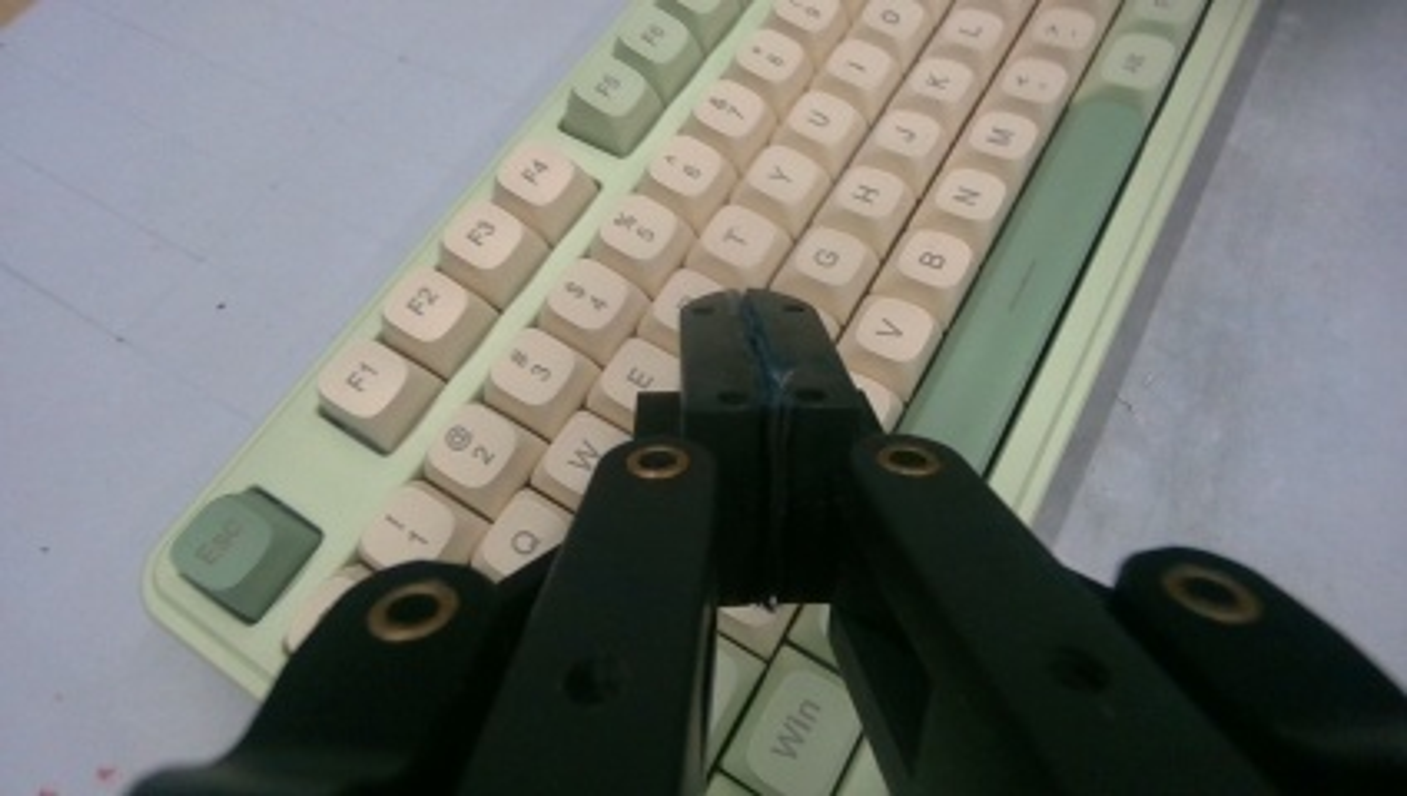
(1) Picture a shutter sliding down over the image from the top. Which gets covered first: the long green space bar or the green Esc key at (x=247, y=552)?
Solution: the long green space bar
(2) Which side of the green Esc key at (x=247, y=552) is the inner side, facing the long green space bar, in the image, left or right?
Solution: right
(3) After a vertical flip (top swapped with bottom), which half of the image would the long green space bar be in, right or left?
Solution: right
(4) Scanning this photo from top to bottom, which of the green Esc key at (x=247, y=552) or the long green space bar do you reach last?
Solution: the green Esc key
